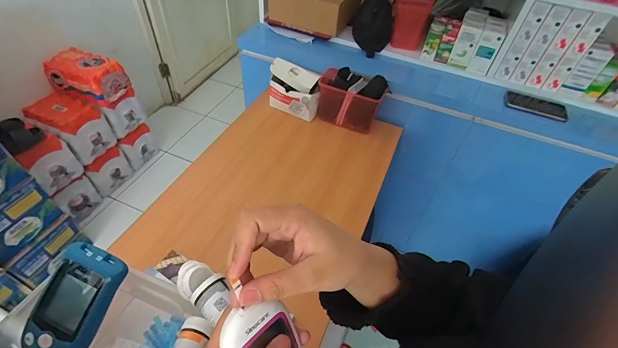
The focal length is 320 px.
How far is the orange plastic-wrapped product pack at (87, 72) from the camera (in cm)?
153.9
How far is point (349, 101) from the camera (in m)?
0.94
